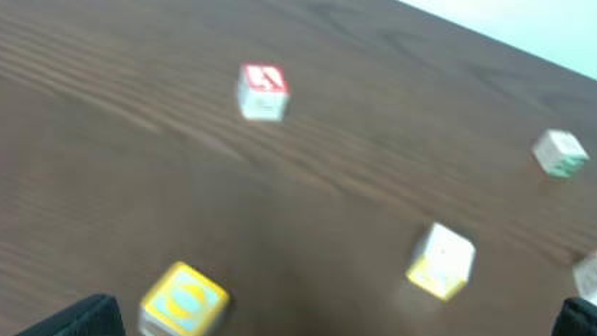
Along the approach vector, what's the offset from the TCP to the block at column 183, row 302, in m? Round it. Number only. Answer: 0.10
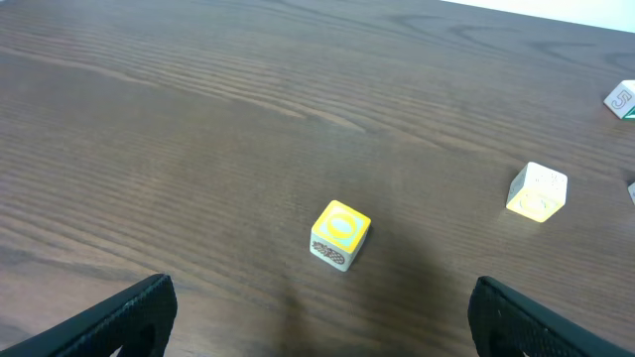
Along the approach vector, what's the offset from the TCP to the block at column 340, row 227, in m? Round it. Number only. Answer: 0.10
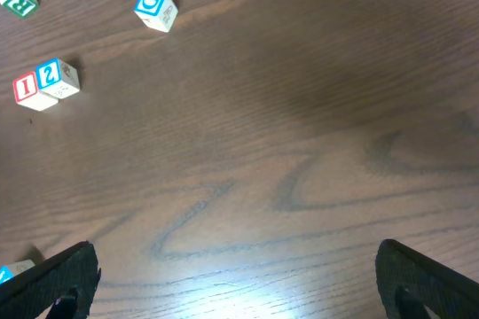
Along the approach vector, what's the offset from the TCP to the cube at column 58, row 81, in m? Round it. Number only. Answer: 0.24
